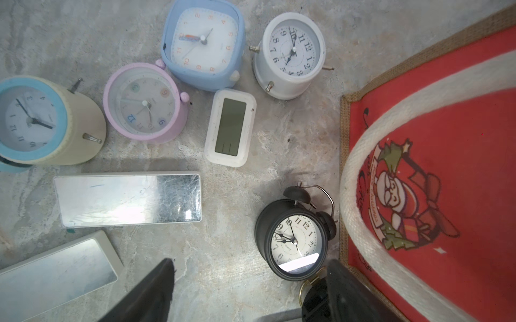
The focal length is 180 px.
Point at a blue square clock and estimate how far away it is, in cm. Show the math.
Location: (203, 39)
Edges: (162, 36), (243, 50)
Size in the image = √((243 - 162)² + (50 - 36)²) = 82 px
Real size ≈ 9.3 cm
Distance = focal length · real size / size in the image = 180 · 9.3 / 82 = 20.4 cm
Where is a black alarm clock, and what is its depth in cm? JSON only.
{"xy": [294, 231], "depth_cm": 22.8}
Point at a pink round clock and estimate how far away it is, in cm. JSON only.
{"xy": [146, 108], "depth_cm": 21.8}
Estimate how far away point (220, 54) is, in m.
0.216
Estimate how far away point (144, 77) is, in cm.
21.5
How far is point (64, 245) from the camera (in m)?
0.214
